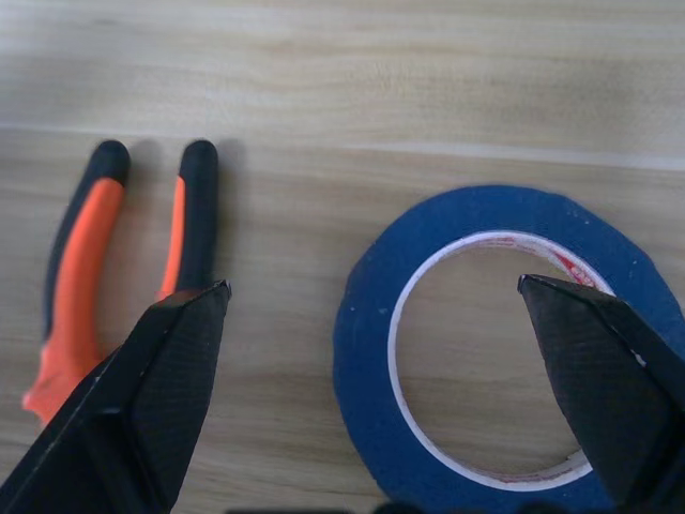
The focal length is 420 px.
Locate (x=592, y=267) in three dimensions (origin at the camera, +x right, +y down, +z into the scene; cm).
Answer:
(8.6, 0.3, 14.2)

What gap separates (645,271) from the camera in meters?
0.141

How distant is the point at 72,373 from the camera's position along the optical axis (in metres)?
0.130

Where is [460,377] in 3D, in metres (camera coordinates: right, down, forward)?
(0.040, 0.039, 0.138)

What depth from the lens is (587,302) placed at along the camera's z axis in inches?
3.10

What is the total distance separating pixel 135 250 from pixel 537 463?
0.507 feet

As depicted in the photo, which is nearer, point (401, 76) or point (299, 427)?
point (299, 427)

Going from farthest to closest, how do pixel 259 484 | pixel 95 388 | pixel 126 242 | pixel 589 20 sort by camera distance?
pixel 589 20 → pixel 126 242 → pixel 259 484 → pixel 95 388

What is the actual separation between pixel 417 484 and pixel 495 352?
4.8 centimetres

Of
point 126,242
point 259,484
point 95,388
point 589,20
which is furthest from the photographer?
point 589,20

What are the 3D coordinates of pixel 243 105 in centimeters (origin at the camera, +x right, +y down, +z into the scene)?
(-3.9, -6.3, 17.5)

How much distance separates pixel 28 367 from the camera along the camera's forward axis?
5.77 inches

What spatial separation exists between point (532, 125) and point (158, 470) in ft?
0.561

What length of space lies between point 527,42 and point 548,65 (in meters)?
0.014

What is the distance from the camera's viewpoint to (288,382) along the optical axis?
0.141 metres

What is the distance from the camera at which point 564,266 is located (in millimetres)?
146

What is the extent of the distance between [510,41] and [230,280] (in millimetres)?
154

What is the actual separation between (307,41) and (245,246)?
9.7 cm

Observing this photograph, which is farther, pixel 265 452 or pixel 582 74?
pixel 582 74

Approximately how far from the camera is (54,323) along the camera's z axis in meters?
0.134

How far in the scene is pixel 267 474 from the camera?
0.133 metres

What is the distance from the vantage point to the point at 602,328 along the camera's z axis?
0.239 ft

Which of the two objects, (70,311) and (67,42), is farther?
(67,42)
